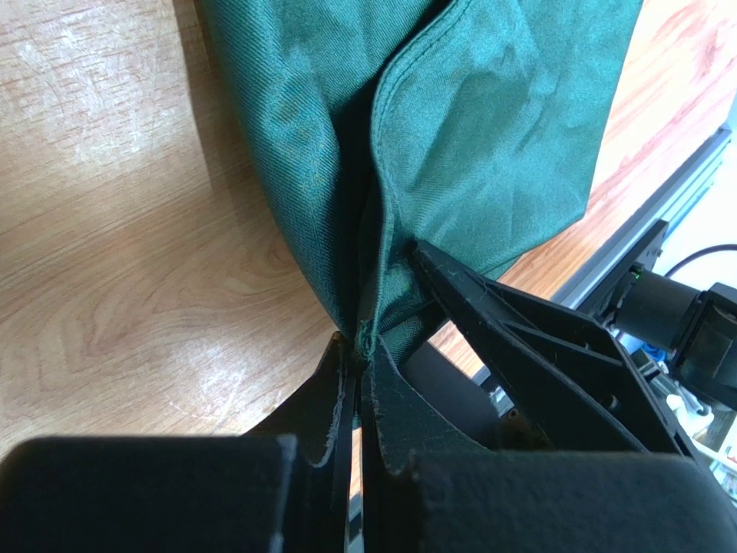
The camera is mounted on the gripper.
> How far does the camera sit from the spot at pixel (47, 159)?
about 9.7 cm
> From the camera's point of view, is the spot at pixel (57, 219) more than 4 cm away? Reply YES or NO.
YES
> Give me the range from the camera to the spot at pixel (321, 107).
about 13.1 cm
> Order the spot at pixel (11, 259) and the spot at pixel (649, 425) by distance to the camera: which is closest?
the spot at pixel (11, 259)
